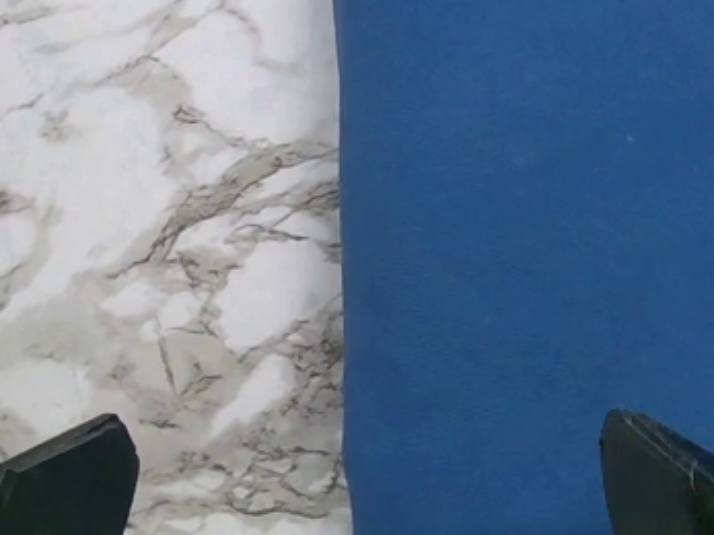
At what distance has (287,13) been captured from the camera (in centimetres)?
38.0

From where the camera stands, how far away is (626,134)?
0.254 meters

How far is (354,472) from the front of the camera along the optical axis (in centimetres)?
25.7

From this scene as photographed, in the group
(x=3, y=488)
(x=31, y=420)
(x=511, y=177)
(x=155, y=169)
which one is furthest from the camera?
(x=155, y=169)

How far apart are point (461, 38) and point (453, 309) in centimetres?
9.5

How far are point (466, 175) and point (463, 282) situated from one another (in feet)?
0.118

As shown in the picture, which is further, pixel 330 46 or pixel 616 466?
pixel 330 46

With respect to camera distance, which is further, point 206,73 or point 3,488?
point 206,73

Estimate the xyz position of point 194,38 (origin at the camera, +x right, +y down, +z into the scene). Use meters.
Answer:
(-0.074, -0.104, 0.382)

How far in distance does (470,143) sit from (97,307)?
17.2cm

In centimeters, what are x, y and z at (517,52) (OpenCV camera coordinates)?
(5.4, -7.1, 27.1)

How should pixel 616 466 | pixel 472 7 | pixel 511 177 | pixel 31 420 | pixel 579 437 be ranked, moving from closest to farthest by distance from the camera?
pixel 616 466 < pixel 579 437 < pixel 511 177 < pixel 472 7 < pixel 31 420

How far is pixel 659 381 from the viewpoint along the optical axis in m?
0.226

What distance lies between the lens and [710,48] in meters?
0.260

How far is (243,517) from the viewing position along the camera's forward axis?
0.981 feet

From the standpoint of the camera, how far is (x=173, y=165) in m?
0.359

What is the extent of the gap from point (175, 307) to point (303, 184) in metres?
0.074

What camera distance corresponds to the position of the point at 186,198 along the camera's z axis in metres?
0.352

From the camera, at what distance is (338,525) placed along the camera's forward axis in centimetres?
29.3

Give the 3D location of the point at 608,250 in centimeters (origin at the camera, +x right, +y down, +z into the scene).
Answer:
(7.7, -0.5, 24.3)

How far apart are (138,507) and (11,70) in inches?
8.45

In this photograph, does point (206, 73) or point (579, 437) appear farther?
point (206, 73)

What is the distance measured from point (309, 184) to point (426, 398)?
0.430ft
